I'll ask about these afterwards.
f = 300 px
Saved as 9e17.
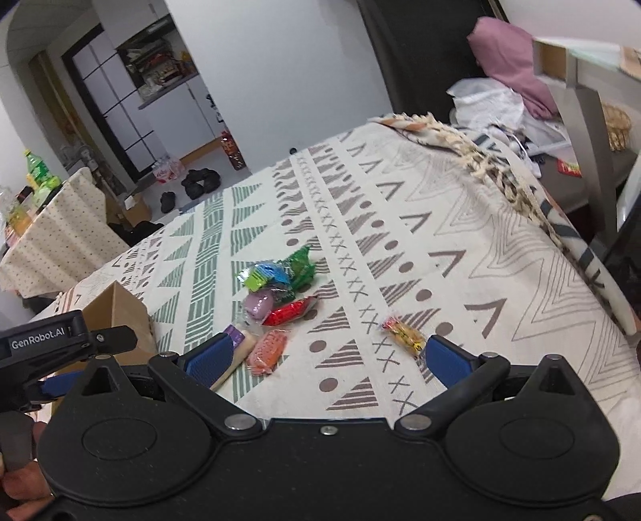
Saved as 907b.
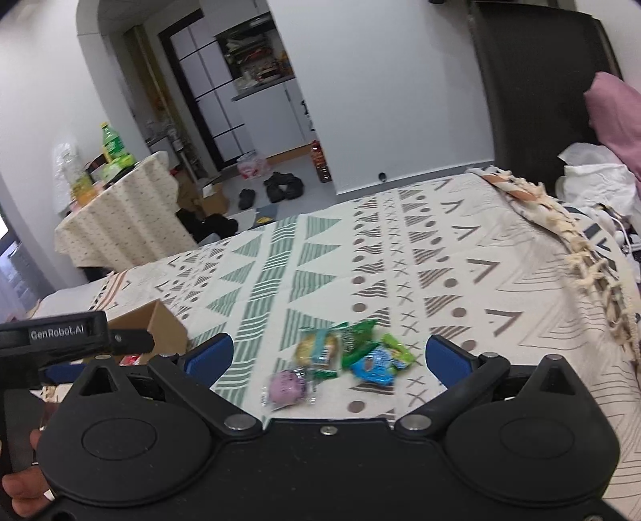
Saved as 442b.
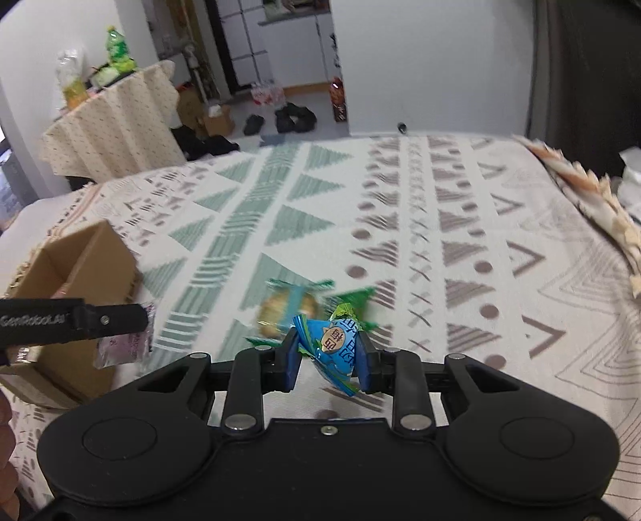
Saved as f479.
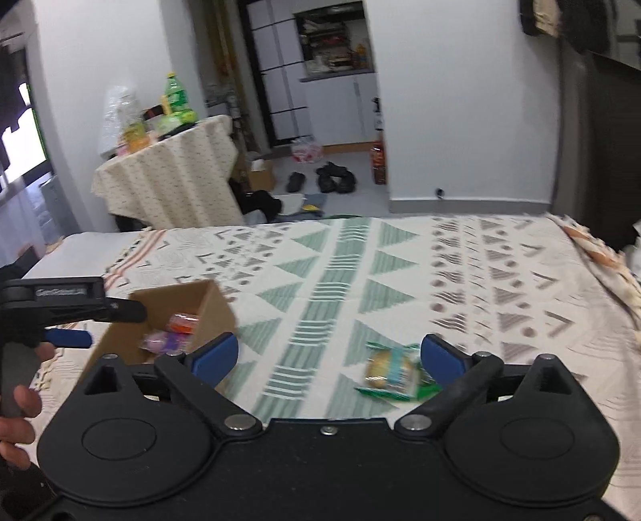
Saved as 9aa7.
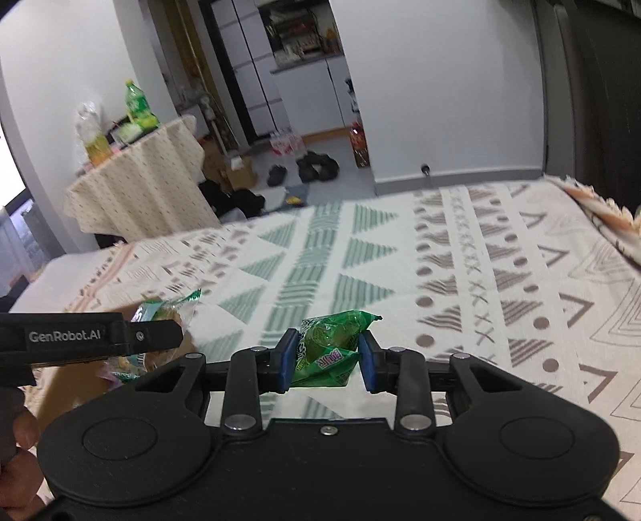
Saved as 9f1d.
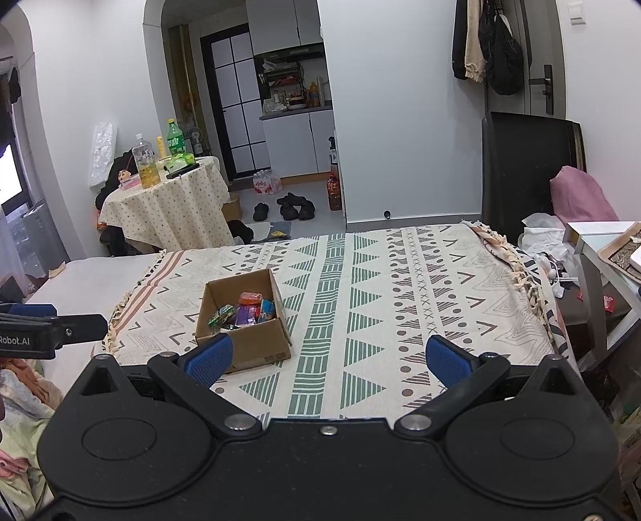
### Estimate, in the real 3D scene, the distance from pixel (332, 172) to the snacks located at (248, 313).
Somewhere around 1821 mm.

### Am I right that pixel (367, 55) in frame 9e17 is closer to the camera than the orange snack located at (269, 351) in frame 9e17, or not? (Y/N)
N.

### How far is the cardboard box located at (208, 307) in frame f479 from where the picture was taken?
331 mm.

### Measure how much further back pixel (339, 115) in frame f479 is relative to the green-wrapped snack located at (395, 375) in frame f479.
Around 2183 mm, I think.

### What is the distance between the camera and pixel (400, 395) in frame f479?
That's 285 mm.

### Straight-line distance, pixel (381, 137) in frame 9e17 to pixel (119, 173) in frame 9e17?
3428 mm or so.

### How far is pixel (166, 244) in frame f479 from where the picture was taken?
733 mm.

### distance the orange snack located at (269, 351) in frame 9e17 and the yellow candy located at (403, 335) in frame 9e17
Somewhere around 140 mm.

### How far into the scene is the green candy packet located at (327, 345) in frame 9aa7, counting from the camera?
I'd estimate 131 mm.

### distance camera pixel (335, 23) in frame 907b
Estimated at 1054 mm.

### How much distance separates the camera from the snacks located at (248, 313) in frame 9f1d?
Roughly 609 mm from the viewpoint.

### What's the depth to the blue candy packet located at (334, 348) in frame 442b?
124 mm.

